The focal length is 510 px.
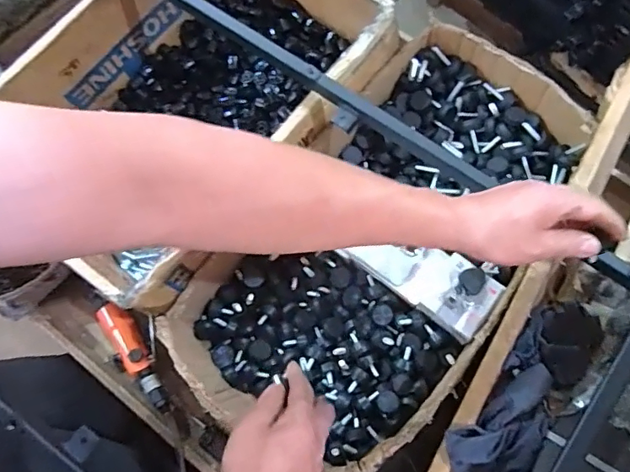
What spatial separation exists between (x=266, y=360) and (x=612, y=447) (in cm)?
42.8

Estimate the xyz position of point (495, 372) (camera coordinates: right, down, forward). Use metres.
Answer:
(0.199, 0.150, 0.535)

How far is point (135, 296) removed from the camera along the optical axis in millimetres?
622

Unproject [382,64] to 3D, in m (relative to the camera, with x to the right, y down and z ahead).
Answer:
(0.096, -0.239, 0.706)

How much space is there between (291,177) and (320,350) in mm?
384

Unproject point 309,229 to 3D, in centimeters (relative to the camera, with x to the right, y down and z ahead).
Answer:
(-0.3, -0.5, 41.5)

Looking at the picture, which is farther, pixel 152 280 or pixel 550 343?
pixel 152 280

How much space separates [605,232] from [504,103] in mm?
344

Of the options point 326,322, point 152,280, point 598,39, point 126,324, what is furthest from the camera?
point 598,39

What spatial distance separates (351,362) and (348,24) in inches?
20.18

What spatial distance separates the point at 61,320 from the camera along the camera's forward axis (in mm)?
848

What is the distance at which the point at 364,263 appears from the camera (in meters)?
0.691

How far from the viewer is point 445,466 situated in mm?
516

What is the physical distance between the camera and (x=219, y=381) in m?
0.683

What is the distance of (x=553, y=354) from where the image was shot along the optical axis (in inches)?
20.78

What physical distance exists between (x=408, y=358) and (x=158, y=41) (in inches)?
25.25

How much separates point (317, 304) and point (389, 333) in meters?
0.112

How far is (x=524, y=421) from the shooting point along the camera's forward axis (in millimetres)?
508

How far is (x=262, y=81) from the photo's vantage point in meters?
0.863

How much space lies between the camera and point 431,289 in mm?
667

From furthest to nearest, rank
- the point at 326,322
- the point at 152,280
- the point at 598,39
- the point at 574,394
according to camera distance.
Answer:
the point at 598,39, the point at 326,322, the point at 152,280, the point at 574,394

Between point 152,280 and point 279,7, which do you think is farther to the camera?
point 279,7

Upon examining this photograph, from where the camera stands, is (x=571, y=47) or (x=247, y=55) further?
(x=571, y=47)
